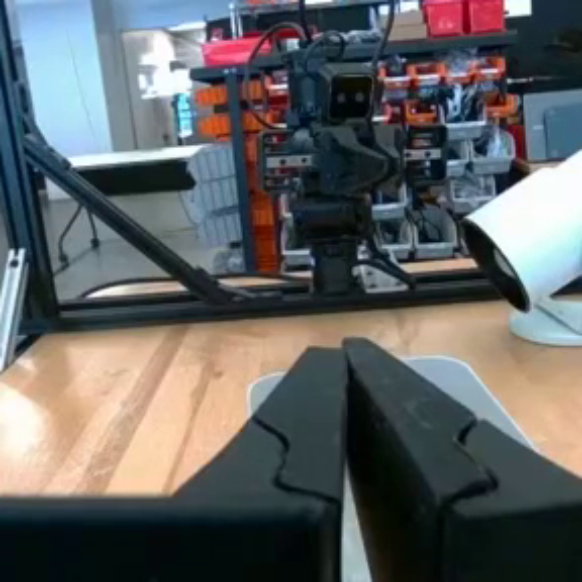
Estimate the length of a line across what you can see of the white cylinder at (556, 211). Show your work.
True size ≈ 8.3 cm
Edges: (532, 175), (581, 249)
Size in the image = sqrt((581 - 532)^2 + (249 - 175)^2) = 89 px
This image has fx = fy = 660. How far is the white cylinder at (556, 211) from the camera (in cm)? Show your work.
Depth = focal length * true size / size in the image = 660 * 8.3 / 89 = 61.6 cm
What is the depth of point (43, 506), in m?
0.035
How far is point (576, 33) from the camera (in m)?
4.316
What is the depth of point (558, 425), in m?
0.488
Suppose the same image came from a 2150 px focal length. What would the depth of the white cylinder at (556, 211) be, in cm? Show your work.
Depth = focal length * true size / size in the image = 2150 * 8.3 / 89 = 200.5 cm
